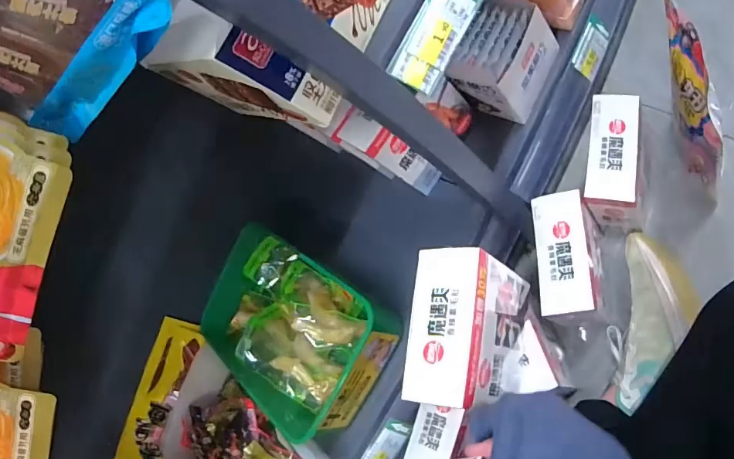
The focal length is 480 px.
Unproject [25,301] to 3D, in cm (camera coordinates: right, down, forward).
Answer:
(-26.2, 4.6, 29.3)

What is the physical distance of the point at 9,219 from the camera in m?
0.27

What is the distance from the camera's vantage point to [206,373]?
738 millimetres

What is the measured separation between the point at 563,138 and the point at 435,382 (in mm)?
402

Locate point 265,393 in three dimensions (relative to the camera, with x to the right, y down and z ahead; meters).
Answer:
(-0.149, 0.239, 0.656)

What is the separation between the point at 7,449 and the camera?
300 mm

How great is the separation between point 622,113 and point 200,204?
580 mm

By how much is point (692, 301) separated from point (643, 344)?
92 millimetres

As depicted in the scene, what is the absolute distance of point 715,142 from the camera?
40.7 centimetres

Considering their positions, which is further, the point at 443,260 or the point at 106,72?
the point at 443,260

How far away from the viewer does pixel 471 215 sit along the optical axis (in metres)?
0.59

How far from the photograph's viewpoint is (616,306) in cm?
55.9

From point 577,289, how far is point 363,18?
340 millimetres

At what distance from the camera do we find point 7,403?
0.31m

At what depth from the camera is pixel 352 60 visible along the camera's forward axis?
12.97 inches

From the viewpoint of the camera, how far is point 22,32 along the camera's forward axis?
0.23m

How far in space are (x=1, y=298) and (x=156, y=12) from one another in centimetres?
23.3

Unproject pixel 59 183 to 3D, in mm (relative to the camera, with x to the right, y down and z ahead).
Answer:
(-221, -41, 292)

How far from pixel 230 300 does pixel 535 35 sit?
58.7cm
